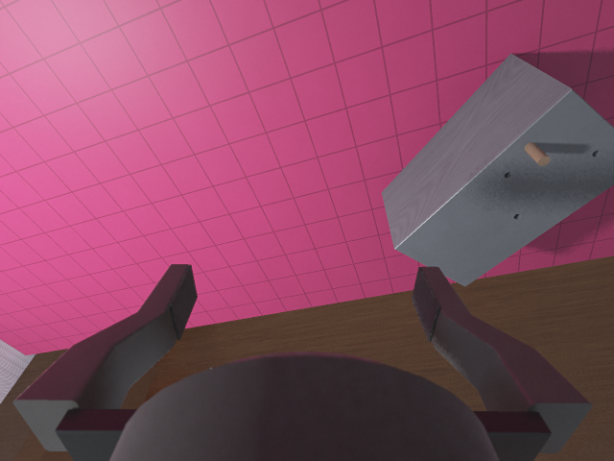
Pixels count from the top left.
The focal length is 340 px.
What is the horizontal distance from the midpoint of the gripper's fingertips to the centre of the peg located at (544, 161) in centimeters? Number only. 13
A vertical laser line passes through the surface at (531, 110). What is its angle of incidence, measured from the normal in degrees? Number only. 90
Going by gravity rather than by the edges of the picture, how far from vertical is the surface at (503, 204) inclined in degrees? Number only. 90
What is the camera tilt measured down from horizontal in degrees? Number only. 50
